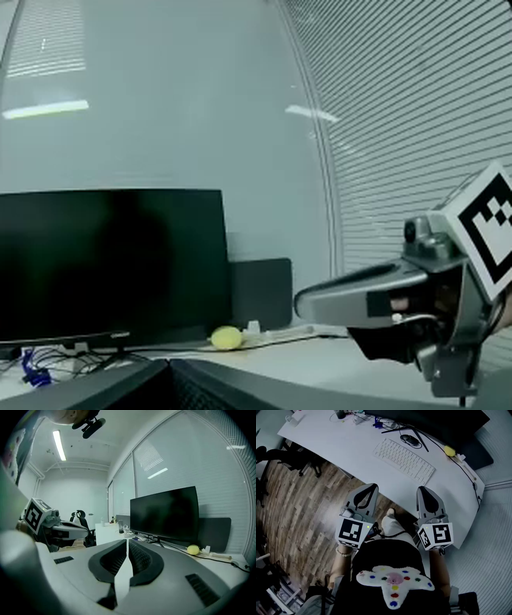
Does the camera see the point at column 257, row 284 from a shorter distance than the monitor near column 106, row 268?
no
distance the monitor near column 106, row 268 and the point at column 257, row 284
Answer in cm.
roughly 48.8 centimetres
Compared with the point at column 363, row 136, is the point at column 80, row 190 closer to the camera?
yes
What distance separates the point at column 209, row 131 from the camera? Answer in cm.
roughly 86.0 centimetres
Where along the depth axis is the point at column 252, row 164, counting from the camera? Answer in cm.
roughly 90.8 centimetres
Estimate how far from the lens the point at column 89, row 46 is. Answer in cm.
roughly 73.4 centimetres
